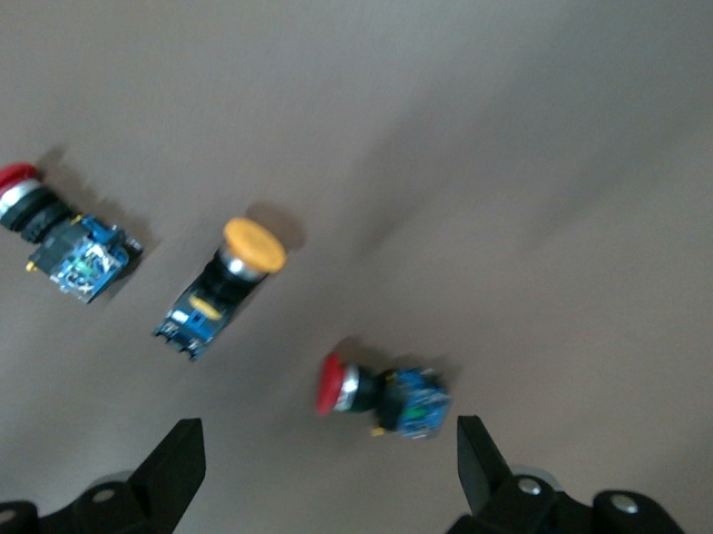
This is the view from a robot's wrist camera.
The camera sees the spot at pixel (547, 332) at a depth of 28 cm.
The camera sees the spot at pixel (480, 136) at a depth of 24 cm.
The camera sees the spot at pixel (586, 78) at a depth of 23 cm.
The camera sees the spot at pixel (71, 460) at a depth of 31 cm.
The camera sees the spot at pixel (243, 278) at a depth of 23 cm.
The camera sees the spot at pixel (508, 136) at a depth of 24 cm.
